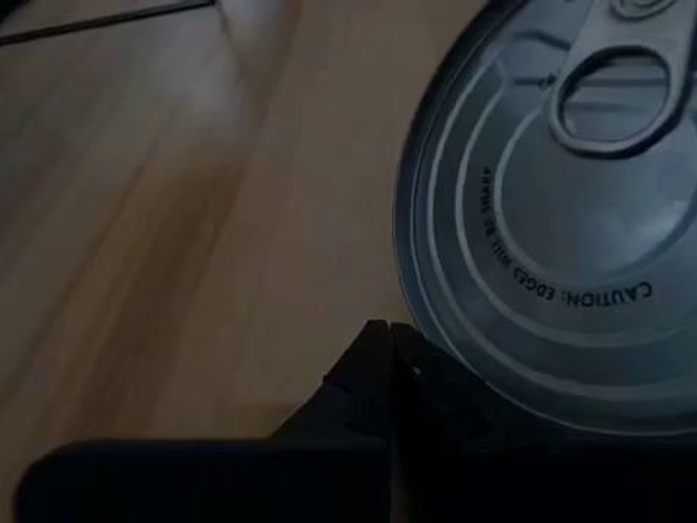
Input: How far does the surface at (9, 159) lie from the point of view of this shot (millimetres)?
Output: approximately 233 millimetres
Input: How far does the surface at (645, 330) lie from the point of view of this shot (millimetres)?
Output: approximately 85 millimetres
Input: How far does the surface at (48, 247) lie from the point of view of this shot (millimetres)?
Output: approximately 181 millimetres
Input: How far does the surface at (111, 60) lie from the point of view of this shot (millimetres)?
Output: approximately 285 millimetres
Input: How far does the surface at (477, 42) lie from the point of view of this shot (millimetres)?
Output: approximately 125 millimetres
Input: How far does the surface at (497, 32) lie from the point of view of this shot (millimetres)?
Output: approximately 121 millimetres
